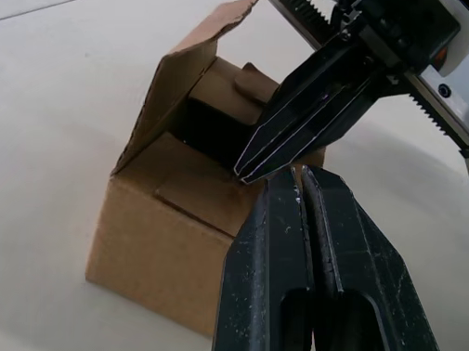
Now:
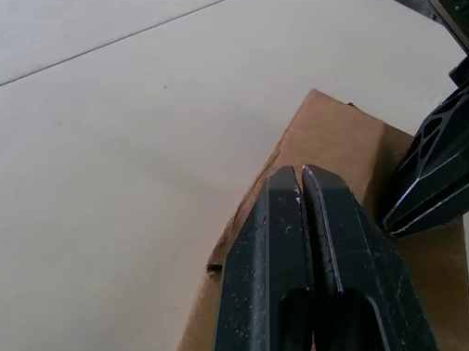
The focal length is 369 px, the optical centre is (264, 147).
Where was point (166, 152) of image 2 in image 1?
[84, 112]
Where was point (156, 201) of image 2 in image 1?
[73, 152]
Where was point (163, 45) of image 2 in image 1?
[86, 18]
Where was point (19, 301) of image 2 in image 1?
out of view
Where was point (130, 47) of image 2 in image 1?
[51, 17]
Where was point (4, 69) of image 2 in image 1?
out of view
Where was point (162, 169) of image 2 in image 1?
[80, 125]
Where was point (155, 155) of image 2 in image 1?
[73, 113]
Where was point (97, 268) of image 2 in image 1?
[14, 203]
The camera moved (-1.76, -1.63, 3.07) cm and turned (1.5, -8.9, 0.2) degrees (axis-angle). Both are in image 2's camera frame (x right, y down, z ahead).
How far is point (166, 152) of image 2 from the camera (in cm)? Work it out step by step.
In image 1: (84, 112)
Lens distortion: small
With the camera's turn undone = (84, 112) rotated by (-1.5, 8.9, -0.2) degrees = (151, 124)
Parallax in y = 124 − 152 = -28 px
Pixels from centre = 124 − 147 = -23 px
Depth = (focal length × move down − pixels from centre × move ahead) ÷ parallax = (369 × (-1.63) − (-23) × 3.07) ÷ (-28) = (-601.47 − (-70.61)) ÷ (-28) = -530.86 ÷ (-28) = 19.0 cm
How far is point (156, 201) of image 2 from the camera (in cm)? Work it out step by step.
In image 1: (73, 152)
Lens distortion: small
With the camera's turn undone = (73, 152) rotated by (-1.5, 8.9, -0.2) degrees = (141, 162)
Parallax in y = 162 − 201 = -39 px
Pixels from centre = 162 − 147 = 15 px
Depth = (focal length × move down − pixels from centre × move ahead) ÷ parallax = (369 × (-1.63) − 15 × 3.07) ÷ (-39) = (-601.47 − 46.05) ÷ (-39) = -647.52 ÷ (-39) = 16.6 cm
